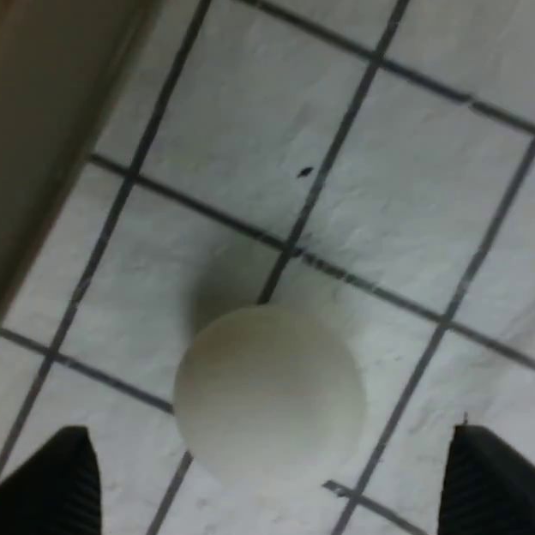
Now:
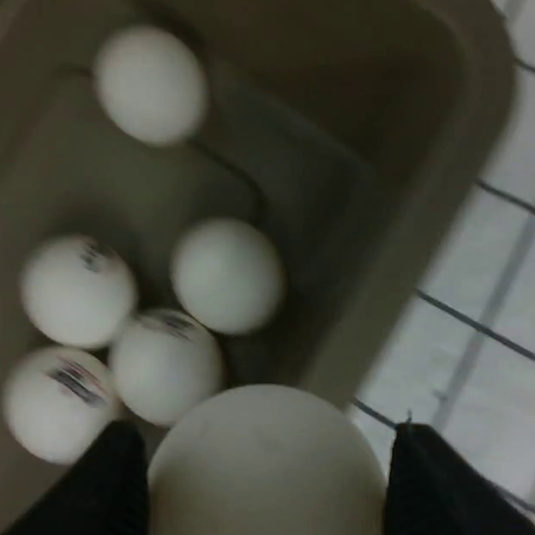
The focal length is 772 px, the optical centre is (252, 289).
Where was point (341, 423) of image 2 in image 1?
moved
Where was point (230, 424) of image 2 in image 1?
moved
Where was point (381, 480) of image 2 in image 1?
on the gripper
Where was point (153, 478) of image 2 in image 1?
on the gripper
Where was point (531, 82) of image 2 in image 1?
out of view
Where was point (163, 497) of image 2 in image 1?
on the gripper
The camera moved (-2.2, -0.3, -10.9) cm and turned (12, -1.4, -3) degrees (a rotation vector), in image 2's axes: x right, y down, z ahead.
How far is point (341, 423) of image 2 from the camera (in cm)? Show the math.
Match in image 1: it moved, so can't triangulate
Depth by eye ≈ 12.2 cm
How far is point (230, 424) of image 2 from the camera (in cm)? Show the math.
Match in image 1: it moved, so can't triangulate
Depth by eye ≈ 11.7 cm
